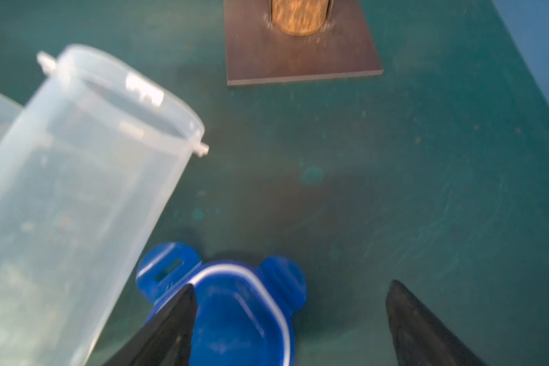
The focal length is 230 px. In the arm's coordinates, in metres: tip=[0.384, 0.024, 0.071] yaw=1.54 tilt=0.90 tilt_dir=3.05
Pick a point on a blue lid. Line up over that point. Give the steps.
Blue lid: pixel (248, 300)
Where the gripper would land: (281, 293)
Gap right in the picture ≈ -0.020 m
Gap up in the picture ≈ -0.004 m
Picture right, in the arm's axes = (cos(yaw), sin(yaw)) = (cos(1.54), sin(1.54)) = (0.031, 1.000)
Picture up, in the arm's axes = (-sin(yaw), cos(yaw)) = (-1.000, 0.031)
Move = gap right · picture right + gap up · picture up = -0.020 · (0.031, 1.000) + (-0.004) · (-1.000, 0.031) = (0.003, -0.020) m
Goal = tip + move = (0.384, 0.024) + (0.003, -0.020) = (0.387, 0.004) m
Distance to move = √(0.003² + (-0.020)²) = 0.02022 m
Lined up to begin with (within 0.02 m)? 0.02022 ≥ 0.02, so no
